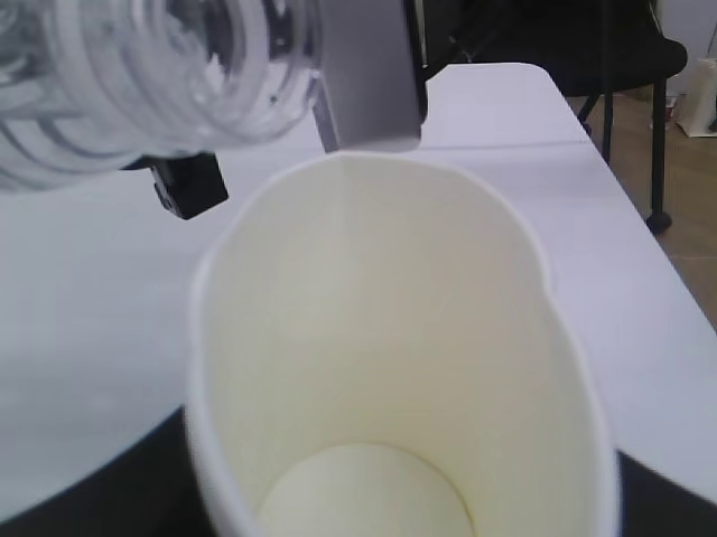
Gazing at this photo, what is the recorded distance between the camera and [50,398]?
250mm

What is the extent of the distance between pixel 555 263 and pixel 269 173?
211mm

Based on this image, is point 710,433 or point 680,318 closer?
point 710,433

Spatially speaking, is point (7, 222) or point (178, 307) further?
point (7, 222)

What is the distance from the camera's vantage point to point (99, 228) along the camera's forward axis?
1.168 feet

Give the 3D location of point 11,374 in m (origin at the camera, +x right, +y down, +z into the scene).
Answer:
(-0.164, 0.058, 0.262)

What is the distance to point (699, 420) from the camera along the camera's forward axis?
0.228 m

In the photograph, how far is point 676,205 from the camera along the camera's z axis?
5.056ft

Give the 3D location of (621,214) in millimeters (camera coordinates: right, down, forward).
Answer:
(164, -23, 346)

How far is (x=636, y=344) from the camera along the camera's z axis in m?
0.262

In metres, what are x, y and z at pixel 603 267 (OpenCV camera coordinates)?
(0.135, 0.010, 0.307)

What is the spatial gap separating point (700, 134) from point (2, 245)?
208.0 centimetres

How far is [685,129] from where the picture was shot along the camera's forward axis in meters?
1.890

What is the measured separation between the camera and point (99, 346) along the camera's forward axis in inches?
10.81

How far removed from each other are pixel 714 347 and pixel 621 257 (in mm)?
70

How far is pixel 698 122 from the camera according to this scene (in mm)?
1879

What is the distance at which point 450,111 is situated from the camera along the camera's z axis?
0.475 meters

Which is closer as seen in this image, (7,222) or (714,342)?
(714,342)

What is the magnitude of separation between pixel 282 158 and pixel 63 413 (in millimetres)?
240

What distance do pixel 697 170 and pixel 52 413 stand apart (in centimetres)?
187.0

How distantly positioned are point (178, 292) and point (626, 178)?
1.633 metres

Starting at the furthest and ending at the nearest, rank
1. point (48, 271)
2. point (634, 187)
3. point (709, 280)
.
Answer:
1. point (634, 187)
2. point (709, 280)
3. point (48, 271)

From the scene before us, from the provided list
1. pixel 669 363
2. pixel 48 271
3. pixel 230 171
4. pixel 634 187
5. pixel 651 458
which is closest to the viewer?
pixel 651 458
